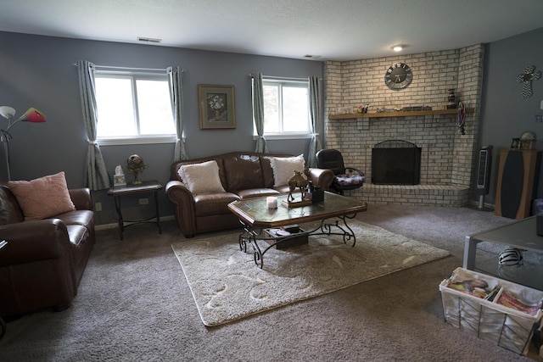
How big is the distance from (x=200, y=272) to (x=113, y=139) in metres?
2.47

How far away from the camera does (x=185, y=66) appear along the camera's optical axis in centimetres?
441

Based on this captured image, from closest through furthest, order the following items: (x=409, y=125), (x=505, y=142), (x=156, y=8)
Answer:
(x=156, y=8) < (x=505, y=142) < (x=409, y=125)

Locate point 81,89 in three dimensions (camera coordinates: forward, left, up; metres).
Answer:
(3.80, 2.39, 1.16)

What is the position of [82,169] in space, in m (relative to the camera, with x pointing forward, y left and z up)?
(3.98, 2.49, 0.16)

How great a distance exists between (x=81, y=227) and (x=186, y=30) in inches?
98.7

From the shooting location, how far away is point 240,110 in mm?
4852

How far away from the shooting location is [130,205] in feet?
13.9

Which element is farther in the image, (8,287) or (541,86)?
(541,86)

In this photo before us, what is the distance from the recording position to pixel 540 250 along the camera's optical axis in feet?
6.28

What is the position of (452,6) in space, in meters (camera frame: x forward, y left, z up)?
(3.10, -1.87, 1.80)

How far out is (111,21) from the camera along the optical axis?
3264 millimetres

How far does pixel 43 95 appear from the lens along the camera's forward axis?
12.2 ft

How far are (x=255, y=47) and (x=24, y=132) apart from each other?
319 centimetres

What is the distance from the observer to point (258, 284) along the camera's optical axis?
247 cm

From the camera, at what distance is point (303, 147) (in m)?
5.48

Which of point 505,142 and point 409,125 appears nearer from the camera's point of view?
point 505,142

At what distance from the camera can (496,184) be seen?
14.6 ft

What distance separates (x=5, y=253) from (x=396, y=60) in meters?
5.69

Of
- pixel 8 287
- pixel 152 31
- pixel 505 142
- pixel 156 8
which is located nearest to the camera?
pixel 8 287

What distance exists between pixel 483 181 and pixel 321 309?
3.79 m

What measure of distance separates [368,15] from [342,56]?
1831mm

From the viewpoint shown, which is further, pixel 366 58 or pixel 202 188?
pixel 366 58
